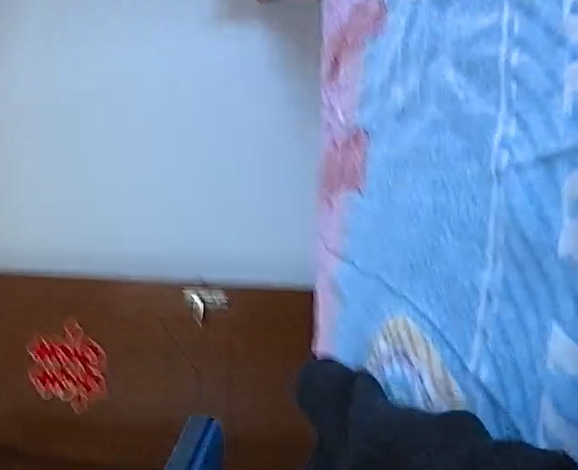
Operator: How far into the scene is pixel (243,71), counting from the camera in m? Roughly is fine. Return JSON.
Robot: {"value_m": 2.1}
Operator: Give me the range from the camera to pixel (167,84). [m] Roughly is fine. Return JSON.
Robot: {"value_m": 2.1}
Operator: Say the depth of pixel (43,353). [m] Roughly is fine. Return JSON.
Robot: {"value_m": 2.1}
